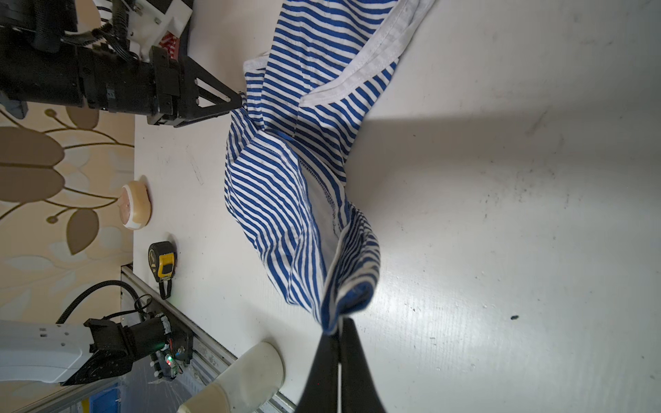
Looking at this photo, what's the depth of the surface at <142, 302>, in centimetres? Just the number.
58.8

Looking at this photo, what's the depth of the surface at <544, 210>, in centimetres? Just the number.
17.0

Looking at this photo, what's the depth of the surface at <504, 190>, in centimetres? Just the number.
18.2

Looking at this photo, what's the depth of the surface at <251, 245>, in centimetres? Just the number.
34.7

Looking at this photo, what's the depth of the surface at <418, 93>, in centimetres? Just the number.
21.3

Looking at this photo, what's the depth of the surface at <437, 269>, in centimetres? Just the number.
21.0

